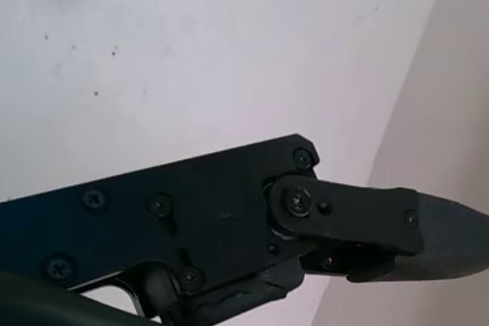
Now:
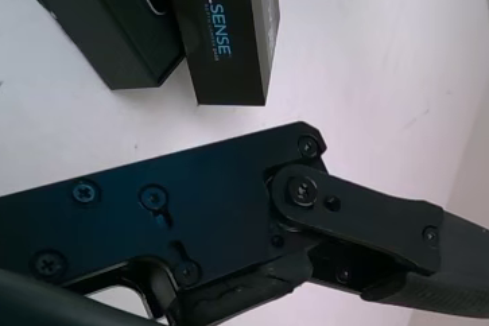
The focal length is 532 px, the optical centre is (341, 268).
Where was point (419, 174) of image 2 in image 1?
[367, 79]
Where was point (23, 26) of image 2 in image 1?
out of view
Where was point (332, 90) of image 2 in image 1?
out of view
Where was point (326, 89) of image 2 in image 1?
out of view
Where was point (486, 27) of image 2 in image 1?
out of view
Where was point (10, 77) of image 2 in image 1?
out of view
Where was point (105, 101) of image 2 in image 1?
out of view
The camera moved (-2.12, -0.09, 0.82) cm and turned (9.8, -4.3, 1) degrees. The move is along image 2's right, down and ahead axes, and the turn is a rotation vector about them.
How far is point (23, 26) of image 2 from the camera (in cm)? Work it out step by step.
Same point in image 1: out of view, so can't triangulate
Depth: about 24.2 cm
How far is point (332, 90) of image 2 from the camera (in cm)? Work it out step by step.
Same point in image 1: out of view, so can't triangulate
Depth: about 48.6 cm
